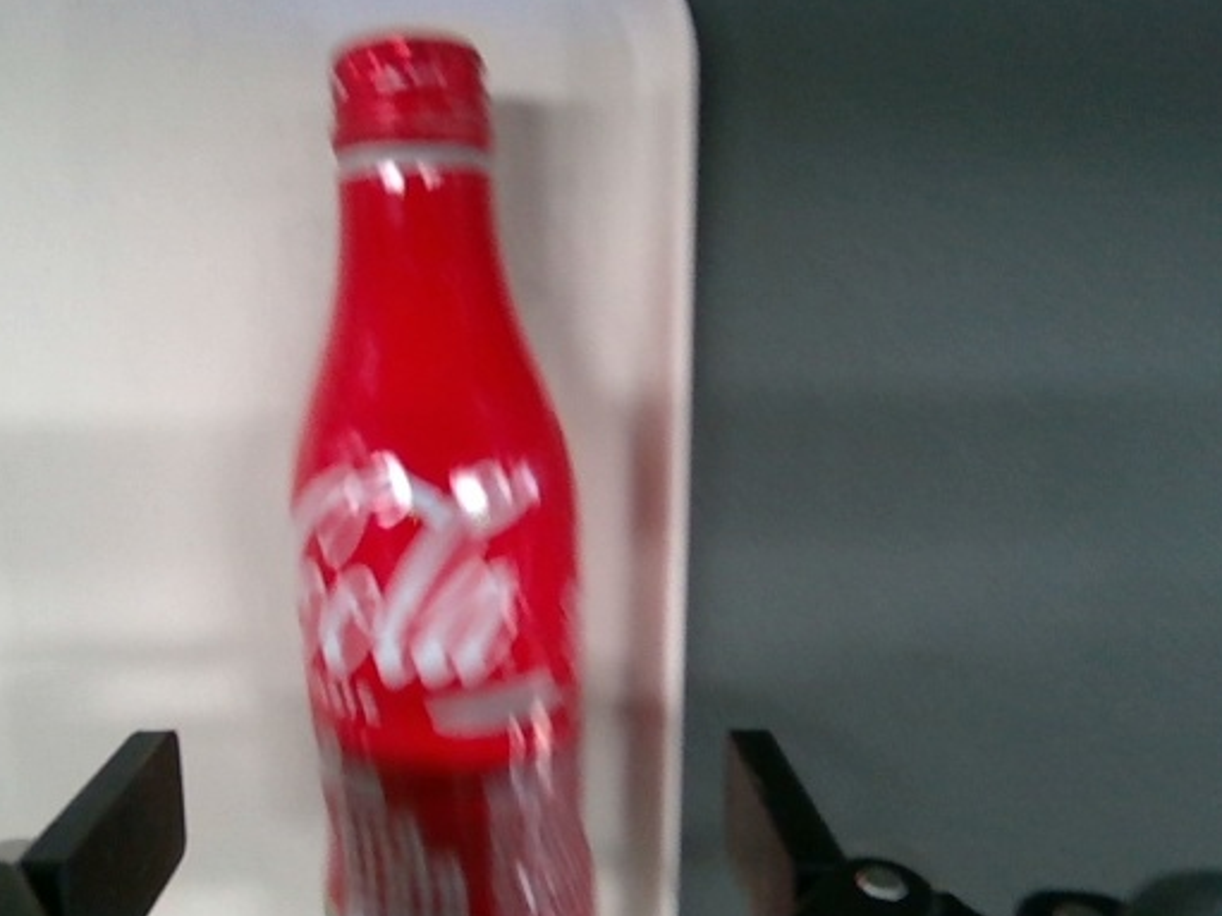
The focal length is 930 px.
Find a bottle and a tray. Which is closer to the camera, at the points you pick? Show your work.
Bottle: pixel (434, 491), depth ≈ 15.3 cm
Tray: pixel (29, 216), depth ≈ 19.0 cm
Comparison: 15.3 < 19.0
Closer to the camera: bottle
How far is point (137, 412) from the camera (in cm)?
19.5
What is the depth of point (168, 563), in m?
0.20
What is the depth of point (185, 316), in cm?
19.3
